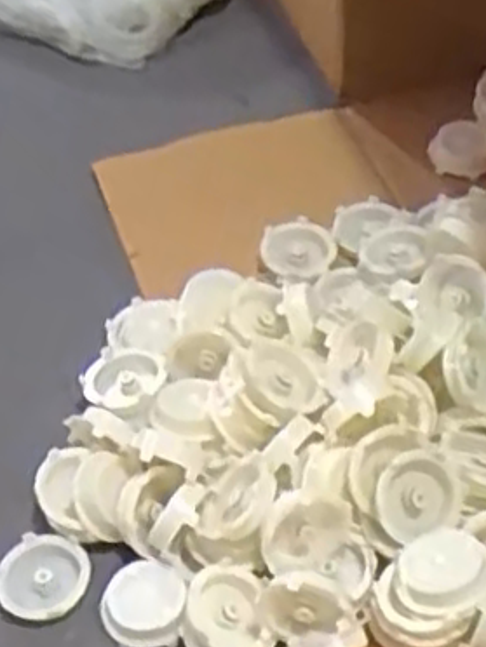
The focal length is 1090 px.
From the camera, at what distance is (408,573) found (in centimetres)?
61.5

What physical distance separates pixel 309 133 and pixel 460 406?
0.361m

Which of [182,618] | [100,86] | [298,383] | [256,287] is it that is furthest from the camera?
[100,86]

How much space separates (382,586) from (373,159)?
1.465ft

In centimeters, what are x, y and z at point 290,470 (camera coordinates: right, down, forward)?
(2.9, 9.0, 66.0)

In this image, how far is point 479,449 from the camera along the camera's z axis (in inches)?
27.10

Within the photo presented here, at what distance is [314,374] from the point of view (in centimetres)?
72.6

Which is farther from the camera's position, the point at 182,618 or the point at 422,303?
the point at 422,303

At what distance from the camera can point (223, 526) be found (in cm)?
65.6

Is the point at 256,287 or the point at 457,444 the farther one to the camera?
the point at 256,287

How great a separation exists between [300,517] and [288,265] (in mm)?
282

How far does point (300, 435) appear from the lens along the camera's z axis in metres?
0.691

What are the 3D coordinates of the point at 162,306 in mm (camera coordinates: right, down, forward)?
(-58, -11, 806)

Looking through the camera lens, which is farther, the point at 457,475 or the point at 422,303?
the point at 422,303

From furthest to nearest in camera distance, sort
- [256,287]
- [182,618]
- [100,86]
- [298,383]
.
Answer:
[100,86] > [256,287] > [298,383] > [182,618]

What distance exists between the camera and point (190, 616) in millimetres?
627

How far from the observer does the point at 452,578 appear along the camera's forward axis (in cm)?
60.5

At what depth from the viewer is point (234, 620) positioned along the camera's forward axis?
2.114 ft

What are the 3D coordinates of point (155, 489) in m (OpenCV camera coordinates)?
(-0.055, 0.106, 0.691)

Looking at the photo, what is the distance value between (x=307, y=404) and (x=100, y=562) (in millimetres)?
168

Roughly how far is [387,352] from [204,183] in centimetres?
33.8

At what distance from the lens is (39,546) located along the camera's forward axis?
0.688 metres

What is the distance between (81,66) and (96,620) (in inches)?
24.69
